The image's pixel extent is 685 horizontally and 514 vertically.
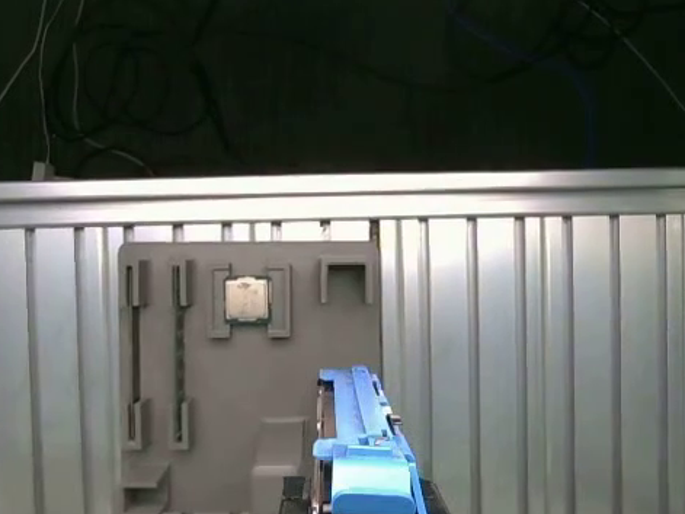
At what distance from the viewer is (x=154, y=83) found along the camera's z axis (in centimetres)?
130.0

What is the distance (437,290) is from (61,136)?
1.124 metres

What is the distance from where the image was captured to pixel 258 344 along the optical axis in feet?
1.495

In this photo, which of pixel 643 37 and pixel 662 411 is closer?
pixel 662 411

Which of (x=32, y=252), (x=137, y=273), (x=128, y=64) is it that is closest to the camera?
(x=137, y=273)

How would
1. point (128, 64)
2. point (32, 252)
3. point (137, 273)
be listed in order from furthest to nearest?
point (128, 64), point (32, 252), point (137, 273)

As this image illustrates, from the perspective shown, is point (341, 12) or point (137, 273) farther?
point (341, 12)

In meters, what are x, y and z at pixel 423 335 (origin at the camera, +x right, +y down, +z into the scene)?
(0.067, 0.065, 0.473)

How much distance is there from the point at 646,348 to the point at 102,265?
455 mm

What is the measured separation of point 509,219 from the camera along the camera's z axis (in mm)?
479

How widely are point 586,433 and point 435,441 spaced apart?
12.8 centimetres

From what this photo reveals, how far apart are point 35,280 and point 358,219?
267 millimetres

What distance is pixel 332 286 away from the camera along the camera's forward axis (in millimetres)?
460

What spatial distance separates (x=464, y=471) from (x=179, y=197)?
324 mm

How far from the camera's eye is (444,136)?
1.324 metres

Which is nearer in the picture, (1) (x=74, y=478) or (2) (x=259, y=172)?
(1) (x=74, y=478)

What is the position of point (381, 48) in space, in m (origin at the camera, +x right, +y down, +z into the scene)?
(0.088, -0.469, 1.320)

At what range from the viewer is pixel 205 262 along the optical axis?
1.490 feet

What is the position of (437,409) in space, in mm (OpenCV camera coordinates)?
(78, 126, 471)

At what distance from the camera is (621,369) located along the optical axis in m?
0.480

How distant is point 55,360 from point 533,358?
0.391m

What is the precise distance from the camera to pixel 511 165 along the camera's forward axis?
1.332 meters

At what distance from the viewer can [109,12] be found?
1.305 meters
